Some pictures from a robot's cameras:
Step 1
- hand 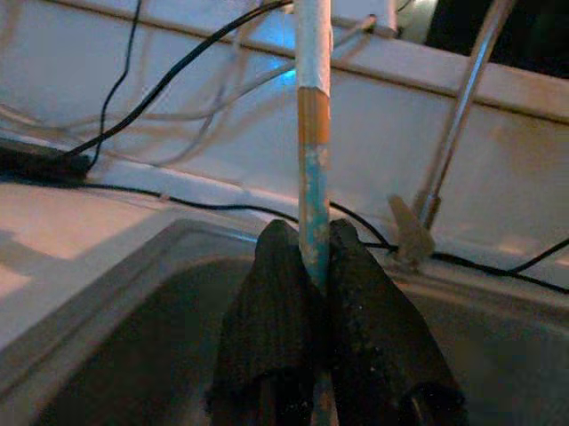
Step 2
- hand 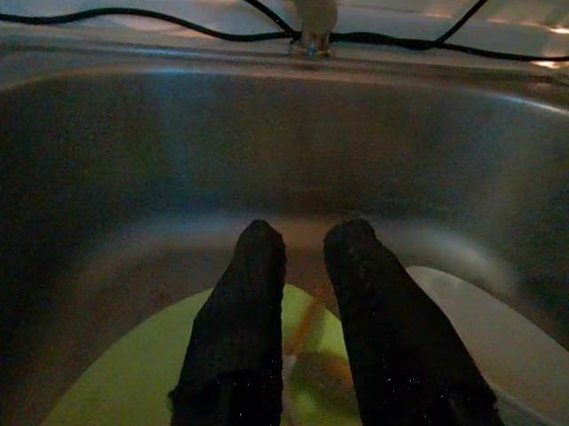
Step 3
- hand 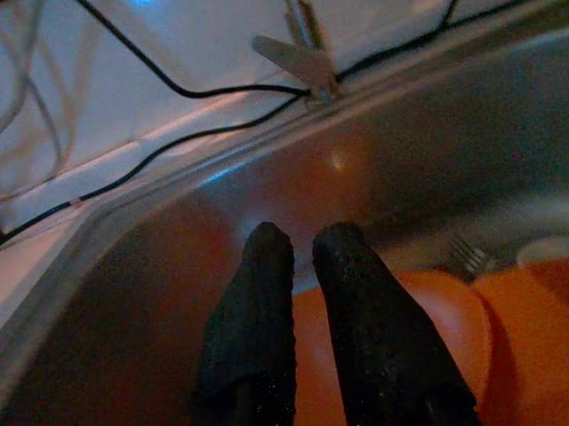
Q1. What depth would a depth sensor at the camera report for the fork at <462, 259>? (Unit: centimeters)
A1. 33.4

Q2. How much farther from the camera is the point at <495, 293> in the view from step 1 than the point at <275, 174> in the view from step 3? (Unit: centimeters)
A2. 6.0

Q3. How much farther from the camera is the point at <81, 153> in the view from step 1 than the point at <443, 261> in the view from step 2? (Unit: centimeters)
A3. 5.9

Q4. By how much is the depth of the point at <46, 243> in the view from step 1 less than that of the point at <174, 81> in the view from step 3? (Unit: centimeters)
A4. 9.3

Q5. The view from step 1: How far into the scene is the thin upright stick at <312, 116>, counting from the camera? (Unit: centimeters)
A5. 7.4

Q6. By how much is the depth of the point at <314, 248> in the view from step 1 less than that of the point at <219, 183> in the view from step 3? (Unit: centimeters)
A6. 24.9

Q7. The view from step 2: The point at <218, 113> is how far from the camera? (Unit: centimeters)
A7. 30.0

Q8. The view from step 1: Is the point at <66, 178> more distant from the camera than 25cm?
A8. Yes.

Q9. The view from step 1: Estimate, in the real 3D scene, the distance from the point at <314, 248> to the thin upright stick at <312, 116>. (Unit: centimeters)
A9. 2.8

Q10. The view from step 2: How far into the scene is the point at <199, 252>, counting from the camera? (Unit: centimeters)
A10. 33.8

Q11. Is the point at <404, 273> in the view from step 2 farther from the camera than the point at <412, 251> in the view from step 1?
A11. No.

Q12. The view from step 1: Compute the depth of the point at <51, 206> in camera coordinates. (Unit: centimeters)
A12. 35.1

